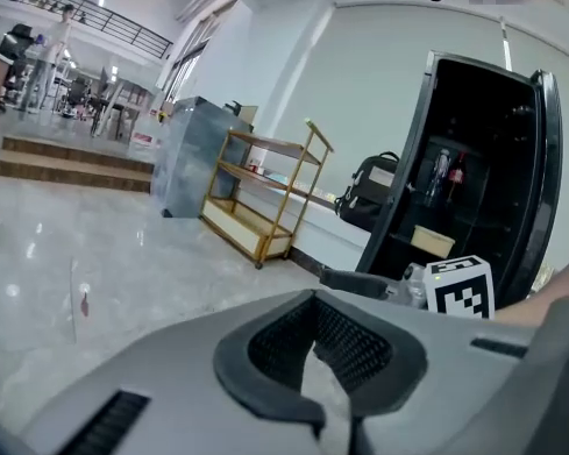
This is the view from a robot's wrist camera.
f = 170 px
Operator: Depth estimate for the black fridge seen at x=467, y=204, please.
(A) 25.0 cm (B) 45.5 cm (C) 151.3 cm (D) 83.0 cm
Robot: B
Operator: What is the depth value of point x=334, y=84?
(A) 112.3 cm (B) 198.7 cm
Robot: A
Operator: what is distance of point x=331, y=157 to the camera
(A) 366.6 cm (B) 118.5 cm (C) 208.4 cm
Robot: B
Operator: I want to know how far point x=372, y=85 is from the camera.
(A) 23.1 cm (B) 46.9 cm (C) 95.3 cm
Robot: C
